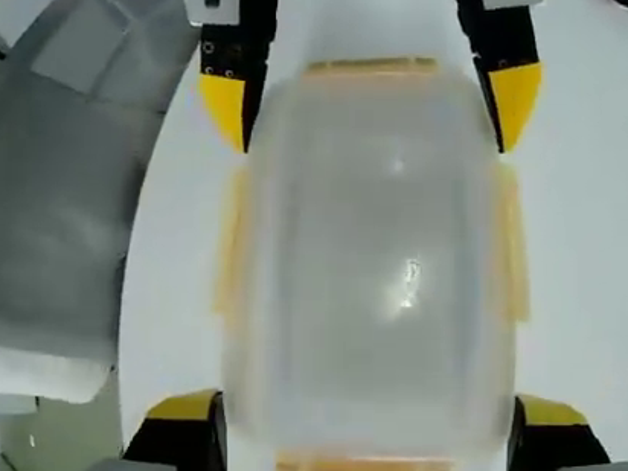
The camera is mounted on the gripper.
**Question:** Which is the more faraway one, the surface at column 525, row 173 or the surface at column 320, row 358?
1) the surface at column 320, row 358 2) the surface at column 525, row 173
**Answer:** 2)

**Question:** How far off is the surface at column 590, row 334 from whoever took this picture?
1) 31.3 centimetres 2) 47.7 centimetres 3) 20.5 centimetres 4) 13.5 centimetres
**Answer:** 4)

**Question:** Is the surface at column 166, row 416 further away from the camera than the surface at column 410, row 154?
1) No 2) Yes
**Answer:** 1)

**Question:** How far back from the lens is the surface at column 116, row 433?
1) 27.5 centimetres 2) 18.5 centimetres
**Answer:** 2)

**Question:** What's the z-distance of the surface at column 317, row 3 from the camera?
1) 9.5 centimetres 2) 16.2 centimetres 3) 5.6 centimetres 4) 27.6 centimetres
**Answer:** 4)

